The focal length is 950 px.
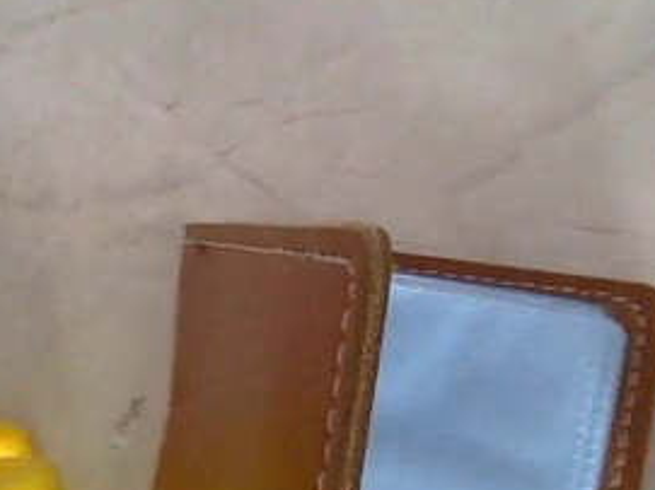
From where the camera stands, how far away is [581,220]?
0.152 meters

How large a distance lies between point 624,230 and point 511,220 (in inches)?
0.69

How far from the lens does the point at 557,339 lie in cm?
14.0

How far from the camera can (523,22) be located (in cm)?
16.0

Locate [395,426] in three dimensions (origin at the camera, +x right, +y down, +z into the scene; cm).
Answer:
(1.0, 2.8, 14.4)

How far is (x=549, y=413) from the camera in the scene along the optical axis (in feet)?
0.452

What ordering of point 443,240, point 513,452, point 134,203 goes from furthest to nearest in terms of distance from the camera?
1. point 134,203
2. point 443,240
3. point 513,452

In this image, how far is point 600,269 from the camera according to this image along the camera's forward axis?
0.492 feet

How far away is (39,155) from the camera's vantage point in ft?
0.617

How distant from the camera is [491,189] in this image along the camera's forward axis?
0.157m

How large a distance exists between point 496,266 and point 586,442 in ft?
0.105

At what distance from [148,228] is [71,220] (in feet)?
0.056

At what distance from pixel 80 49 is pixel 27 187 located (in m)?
0.029

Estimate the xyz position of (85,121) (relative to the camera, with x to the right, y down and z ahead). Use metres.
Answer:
(-0.047, -0.023, 0.186)

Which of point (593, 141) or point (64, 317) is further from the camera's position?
point (64, 317)

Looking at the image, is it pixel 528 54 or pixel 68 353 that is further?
pixel 68 353

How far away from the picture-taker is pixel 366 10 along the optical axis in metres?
0.170
